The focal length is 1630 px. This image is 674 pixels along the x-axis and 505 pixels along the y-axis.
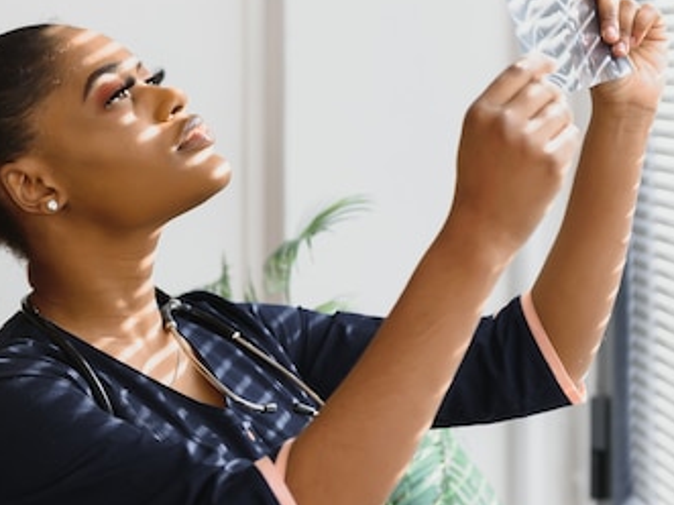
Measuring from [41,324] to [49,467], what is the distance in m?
0.20

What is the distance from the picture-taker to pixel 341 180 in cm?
268

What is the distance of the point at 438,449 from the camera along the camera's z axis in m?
2.21

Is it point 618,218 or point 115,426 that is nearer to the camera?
point 115,426

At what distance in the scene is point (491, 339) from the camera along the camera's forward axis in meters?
1.28

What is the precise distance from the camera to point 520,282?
104 inches

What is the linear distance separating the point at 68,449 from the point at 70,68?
31cm

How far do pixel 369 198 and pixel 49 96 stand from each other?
151 centimetres

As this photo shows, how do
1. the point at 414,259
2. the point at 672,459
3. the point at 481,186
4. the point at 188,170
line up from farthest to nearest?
the point at 414,259, the point at 672,459, the point at 188,170, the point at 481,186

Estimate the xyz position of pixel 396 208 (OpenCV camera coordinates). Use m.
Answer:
(0.10, -0.07, 2.69)

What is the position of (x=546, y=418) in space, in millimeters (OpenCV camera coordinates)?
(339, 268, 2654)

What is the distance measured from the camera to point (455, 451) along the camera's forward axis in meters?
2.23

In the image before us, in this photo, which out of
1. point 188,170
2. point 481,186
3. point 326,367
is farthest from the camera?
point 326,367

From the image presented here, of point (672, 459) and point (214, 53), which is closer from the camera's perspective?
point (672, 459)

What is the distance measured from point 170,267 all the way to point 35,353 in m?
1.64

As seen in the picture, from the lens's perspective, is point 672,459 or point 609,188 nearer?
point 609,188

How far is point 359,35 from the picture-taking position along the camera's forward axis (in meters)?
2.65

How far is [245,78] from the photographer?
2746mm

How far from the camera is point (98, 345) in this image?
3.97ft

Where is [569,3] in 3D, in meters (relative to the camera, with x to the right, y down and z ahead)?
(0.15, -0.16, 1.03)

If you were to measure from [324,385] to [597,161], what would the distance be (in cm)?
32

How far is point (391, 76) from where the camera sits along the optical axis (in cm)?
267

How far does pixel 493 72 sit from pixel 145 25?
583 millimetres
